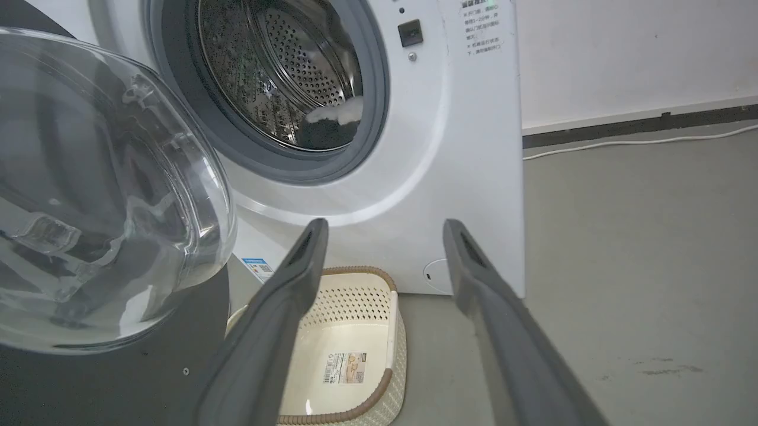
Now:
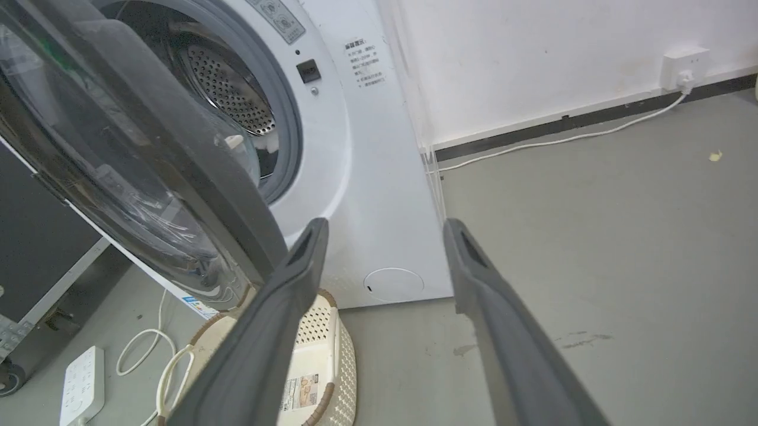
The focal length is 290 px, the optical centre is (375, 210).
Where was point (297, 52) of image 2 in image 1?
[401, 10]
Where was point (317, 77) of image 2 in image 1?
[419, 41]
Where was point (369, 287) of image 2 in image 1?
[428, 275]
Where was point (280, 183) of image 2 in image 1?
[357, 155]
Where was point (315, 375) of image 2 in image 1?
[363, 354]
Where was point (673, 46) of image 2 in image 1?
out of view
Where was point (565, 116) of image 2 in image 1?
[665, 113]
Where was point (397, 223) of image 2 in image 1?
[475, 212]
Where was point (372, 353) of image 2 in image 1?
[423, 342]
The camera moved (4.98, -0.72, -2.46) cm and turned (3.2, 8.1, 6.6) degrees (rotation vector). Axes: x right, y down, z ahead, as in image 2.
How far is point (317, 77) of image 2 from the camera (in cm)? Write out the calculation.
In image 1: (419, 41)
Lens distortion: small
Corrected for the turn = (419, 41) rotated by (-3.2, -8.1, -6.6) degrees = (359, 62)
Parallax in x = 359 - 317 = 42 px
Pixels from centre = 359 - 375 = -16 px
Depth = (focal length · move right - pixels from centre · move ahead) / parallax = (290 · 4.98 - (-16) · (-2.46)) / 42 = (1444.2 - 39.36) / 42 = 1404.84 / 42 = 33.4 cm
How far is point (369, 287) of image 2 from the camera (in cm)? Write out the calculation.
In image 1: (428, 275)
Lens distortion: small
Corrected for the turn = (428, 275) rotated by (-3.2, -8.1, -6.6) degrees = (395, 287)
Parallax in x = 395 - 369 = 26 px
Pixels from centre = 395 - 375 = 20 px
Depth = (focal length · move right - pixels from centre · move ahead) / parallax = (290 · 4.98 - 20 · (-2.46)) / 26 = (1444.2 - (-49.2)) / 26 = 1493.4 / 26 = 57.4 cm
